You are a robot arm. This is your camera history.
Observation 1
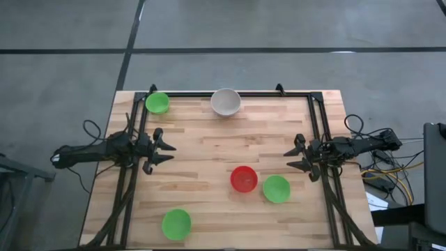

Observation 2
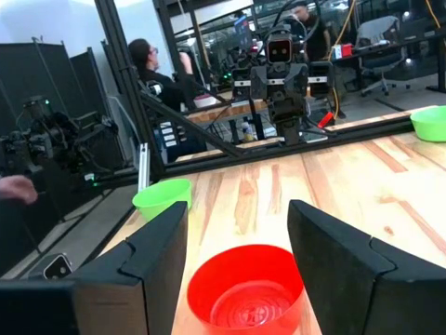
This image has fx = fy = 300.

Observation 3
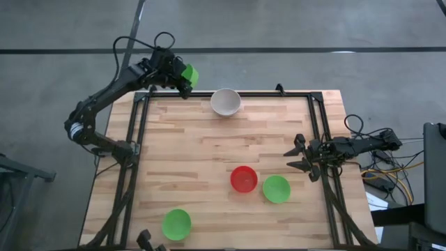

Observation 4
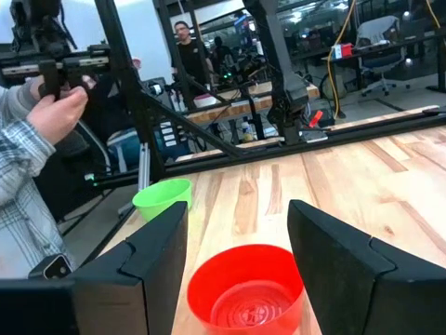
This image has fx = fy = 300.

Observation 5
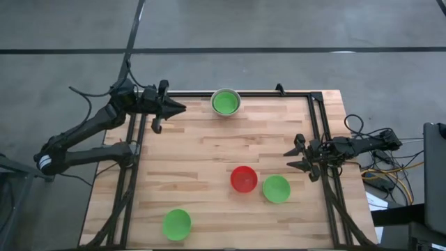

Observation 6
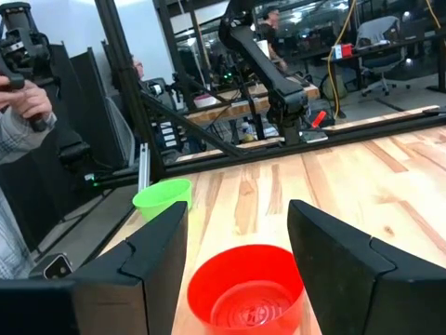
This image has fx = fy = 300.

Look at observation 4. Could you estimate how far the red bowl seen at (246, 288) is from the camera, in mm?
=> The red bowl seen at (246, 288) appears at a camera distance of 352 mm.
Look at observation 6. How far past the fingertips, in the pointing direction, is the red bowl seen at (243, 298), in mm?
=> The fingertips would draw level with the red bowl seen at (243, 298) after a forward move of 172 mm.
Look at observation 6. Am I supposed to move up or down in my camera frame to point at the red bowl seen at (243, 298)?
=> Per the wrist feed, pointing the jaws at the red bowl seen at (243, 298) needs a move down.
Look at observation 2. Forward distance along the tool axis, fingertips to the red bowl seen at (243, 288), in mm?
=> The approach depth from the fingertips to the red bowl seen at (243, 288) is about 185 mm.
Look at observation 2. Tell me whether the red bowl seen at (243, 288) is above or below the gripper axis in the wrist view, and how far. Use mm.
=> According to the wrist camera, the red bowl seen at (243, 288) sits relative to the claw's center line at 201 mm down.
